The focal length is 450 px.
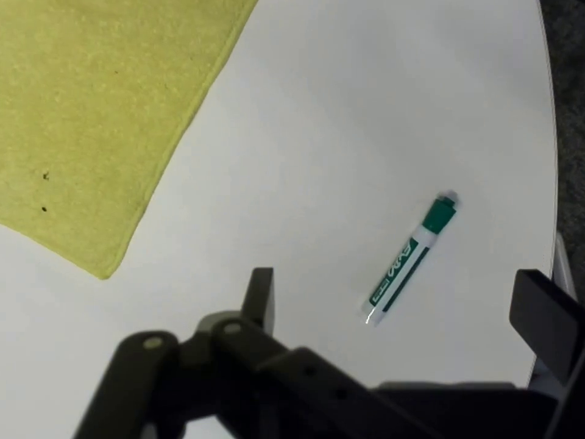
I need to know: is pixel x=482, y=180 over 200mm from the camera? Yes
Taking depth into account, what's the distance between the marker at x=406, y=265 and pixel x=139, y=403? 294mm
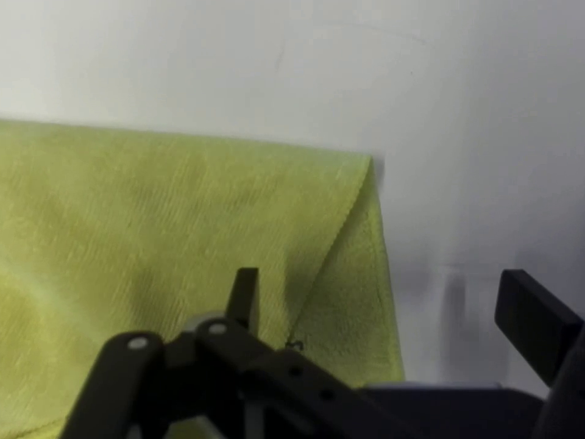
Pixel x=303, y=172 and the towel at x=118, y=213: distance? 78mm
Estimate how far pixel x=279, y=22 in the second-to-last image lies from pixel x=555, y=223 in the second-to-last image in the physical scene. 262mm
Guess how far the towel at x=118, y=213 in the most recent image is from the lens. 184mm
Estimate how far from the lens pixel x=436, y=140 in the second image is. 186mm
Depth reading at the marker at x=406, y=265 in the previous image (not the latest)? 356mm
